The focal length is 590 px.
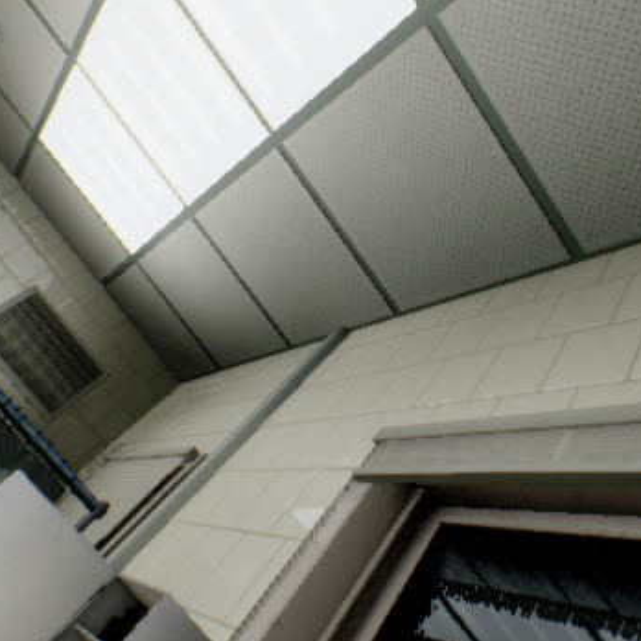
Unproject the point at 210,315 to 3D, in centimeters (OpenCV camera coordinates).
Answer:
(-69, -6, 403)

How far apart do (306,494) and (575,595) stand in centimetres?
90

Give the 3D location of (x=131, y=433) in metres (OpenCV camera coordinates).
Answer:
(-1.31, 0.77, 4.61)

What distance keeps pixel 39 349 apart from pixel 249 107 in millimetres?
2847

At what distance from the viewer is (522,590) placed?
1.28 meters

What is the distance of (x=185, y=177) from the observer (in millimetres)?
3225

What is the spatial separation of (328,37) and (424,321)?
3.97 ft

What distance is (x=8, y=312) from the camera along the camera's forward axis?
4.53 m

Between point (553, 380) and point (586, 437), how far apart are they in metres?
0.38

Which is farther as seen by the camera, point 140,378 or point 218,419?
point 140,378

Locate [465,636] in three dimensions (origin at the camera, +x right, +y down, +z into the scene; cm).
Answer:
(31, 65, 129)

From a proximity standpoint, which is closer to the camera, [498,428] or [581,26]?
[498,428]

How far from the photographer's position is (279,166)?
8.78 feet

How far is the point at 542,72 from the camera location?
1.63 metres

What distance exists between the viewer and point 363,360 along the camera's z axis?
262cm

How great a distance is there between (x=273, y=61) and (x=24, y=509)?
173 centimetres

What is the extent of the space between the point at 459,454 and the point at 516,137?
1.06 metres

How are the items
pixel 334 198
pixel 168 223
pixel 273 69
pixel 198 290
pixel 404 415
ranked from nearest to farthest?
1. pixel 404 415
2. pixel 273 69
3. pixel 334 198
4. pixel 168 223
5. pixel 198 290

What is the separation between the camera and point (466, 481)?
131 centimetres

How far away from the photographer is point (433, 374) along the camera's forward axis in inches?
79.0

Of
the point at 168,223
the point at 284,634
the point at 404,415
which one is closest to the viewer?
the point at 284,634

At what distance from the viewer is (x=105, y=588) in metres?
1.83

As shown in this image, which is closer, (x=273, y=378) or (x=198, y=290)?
(x=273, y=378)
